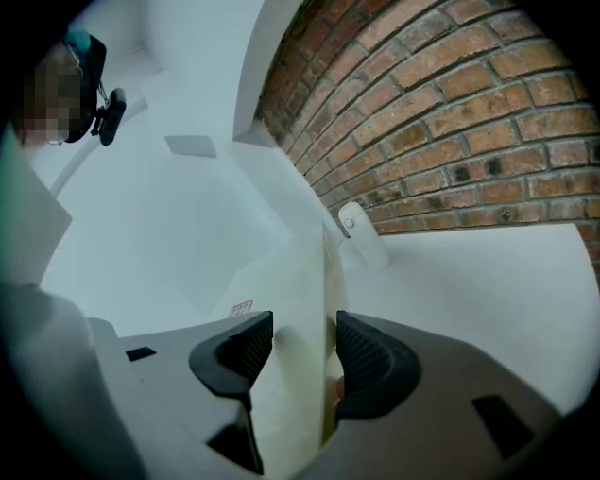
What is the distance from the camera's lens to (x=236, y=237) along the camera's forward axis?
25.33 inches

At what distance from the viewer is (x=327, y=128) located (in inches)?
14.85

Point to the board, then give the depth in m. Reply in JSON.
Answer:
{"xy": [295, 291], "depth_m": 0.139}

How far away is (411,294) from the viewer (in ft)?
0.875

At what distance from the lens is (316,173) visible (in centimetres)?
55.4

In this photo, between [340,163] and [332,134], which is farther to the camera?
[340,163]

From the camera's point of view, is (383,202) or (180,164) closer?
(383,202)

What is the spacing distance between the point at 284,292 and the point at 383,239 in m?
0.486

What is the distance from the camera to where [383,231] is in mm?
507

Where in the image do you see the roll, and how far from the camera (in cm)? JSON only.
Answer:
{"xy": [362, 234], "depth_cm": 34.3}

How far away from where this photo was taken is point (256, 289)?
7.02 inches

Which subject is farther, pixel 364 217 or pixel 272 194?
pixel 272 194

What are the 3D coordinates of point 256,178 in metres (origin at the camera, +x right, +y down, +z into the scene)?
(-0.184, -0.261, 0.560)

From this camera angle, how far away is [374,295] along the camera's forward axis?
13.41 inches

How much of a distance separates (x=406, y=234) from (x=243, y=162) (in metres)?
0.692

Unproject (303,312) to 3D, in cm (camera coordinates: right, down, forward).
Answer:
(0.3, 6.4, 11.9)

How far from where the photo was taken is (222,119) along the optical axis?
0.411 m

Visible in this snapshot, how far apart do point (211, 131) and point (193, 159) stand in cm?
19.2

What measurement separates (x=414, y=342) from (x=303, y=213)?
2.018ft
